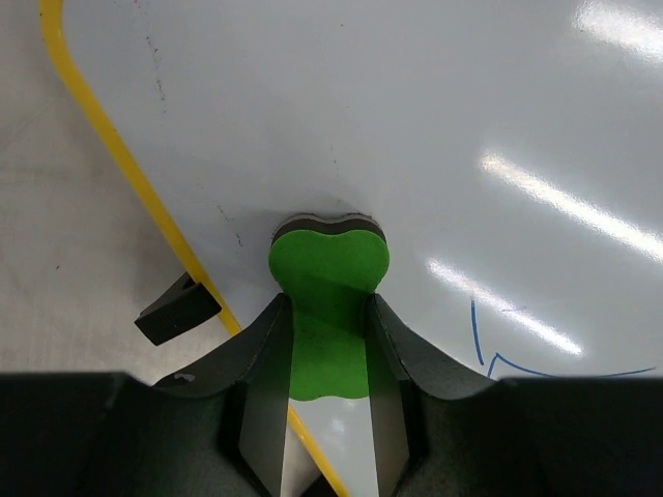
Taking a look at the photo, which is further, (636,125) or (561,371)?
(561,371)

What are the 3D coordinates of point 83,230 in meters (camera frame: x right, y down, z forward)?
(-0.095, -0.009, 0.152)

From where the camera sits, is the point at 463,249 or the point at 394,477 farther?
the point at 463,249

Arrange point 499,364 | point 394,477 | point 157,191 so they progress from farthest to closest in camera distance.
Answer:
1. point 499,364
2. point 157,191
3. point 394,477

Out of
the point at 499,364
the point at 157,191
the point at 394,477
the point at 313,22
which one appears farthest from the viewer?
the point at 499,364

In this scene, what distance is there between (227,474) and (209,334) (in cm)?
12.8

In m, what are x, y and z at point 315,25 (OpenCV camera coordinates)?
(-0.005, -0.065, 0.114)

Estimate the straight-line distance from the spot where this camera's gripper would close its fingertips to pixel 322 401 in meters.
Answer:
0.053

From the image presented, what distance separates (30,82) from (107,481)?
15.7cm

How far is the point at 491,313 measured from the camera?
156 mm

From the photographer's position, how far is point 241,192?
13.4 centimetres

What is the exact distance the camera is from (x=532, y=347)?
164 millimetres

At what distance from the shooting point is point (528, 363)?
6.59 inches

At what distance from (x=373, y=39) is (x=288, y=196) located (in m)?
0.053

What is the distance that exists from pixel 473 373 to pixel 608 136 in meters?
0.098

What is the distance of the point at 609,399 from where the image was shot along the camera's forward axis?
33mm

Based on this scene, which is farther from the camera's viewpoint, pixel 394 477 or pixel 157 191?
pixel 157 191

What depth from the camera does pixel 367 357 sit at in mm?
131

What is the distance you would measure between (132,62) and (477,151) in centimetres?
10.8

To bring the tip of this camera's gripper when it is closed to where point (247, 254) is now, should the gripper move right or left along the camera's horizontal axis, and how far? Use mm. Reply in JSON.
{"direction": "left", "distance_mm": 29}

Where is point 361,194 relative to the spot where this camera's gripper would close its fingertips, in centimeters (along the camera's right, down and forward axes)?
(1.1, -3.7, -1.5)

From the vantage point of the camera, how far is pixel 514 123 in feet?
0.411

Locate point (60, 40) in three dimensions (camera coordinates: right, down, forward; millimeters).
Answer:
(-78, -61, 115)

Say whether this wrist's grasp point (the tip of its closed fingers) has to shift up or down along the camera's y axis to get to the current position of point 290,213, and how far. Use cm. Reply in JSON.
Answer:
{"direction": "up", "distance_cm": 3.1}

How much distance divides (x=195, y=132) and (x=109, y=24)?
36mm

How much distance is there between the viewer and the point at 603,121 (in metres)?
0.125

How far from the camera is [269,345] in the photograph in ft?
0.316
